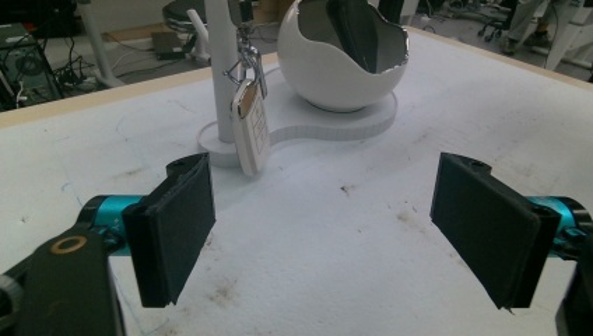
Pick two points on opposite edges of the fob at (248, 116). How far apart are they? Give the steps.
Real span ≈ 6.8 cm
Edges: (242, 82), (258, 171)
Span in pixels = √((258 - 242)² + (171 - 82)²) = 90 px
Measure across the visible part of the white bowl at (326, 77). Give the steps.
Real span ≈ 13.4 cm
Edges: (279, 56), (407, 56)
Span in pixels = 407 - 279 = 128 px
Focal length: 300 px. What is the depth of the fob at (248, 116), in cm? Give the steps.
Depth = focal length · real span / span in pixels = 300 · 6.8 / 90 = 22.7 cm
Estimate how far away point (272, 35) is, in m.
2.467
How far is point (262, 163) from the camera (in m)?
0.246
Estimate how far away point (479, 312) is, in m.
0.183
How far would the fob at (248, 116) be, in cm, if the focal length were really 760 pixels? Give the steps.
Depth = focal length · real span / span in pixels = 760 · 6.8 / 90 = 57.4 cm
